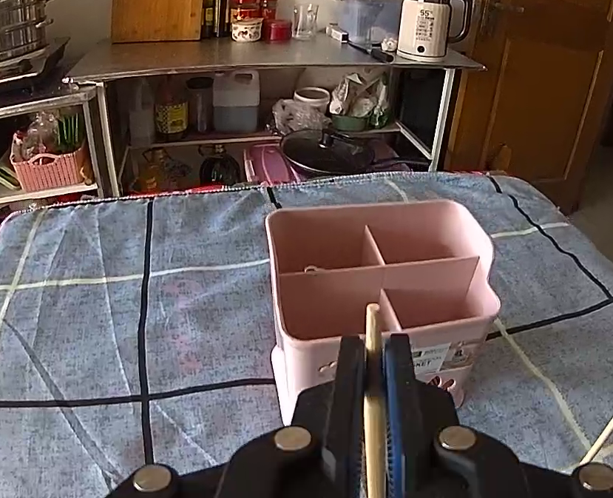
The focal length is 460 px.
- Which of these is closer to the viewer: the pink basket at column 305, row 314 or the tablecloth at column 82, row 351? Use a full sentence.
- Between the tablecloth at column 82, row 351 and the pink basket at column 305, row 314, the nearer to the camera turns out to be the pink basket.
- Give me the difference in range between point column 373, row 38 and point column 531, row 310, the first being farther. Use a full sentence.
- The depth of point column 373, row 38 minus the depth of point column 531, row 310 comes out to 918 millimeters.
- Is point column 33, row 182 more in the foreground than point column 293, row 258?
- No
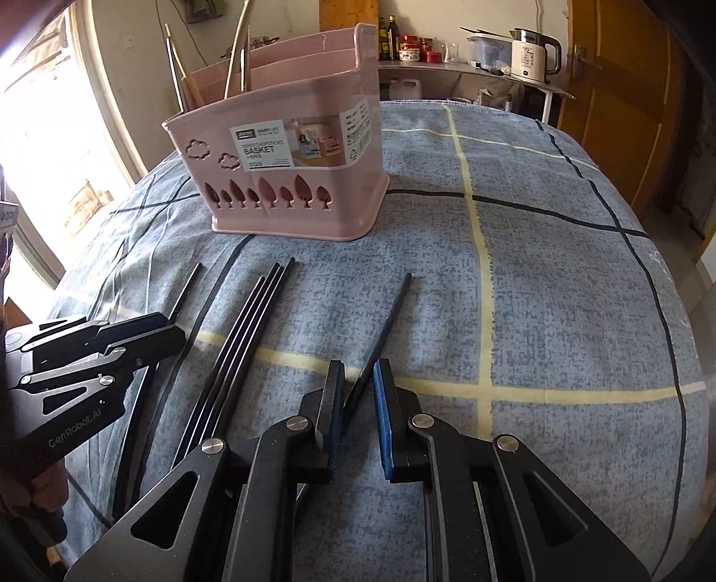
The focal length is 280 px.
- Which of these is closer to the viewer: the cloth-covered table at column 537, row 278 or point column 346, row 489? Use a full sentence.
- Between point column 346, row 489 and the cloth-covered table at column 537, row 278, the nearer to the camera turns out to be point column 346, row 489.
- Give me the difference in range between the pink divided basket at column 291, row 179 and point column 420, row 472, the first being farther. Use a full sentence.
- The depth of the pink divided basket at column 291, row 179 minus the depth of point column 420, row 472 comes out to 93 millimeters.
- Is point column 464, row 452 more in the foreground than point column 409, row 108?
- Yes
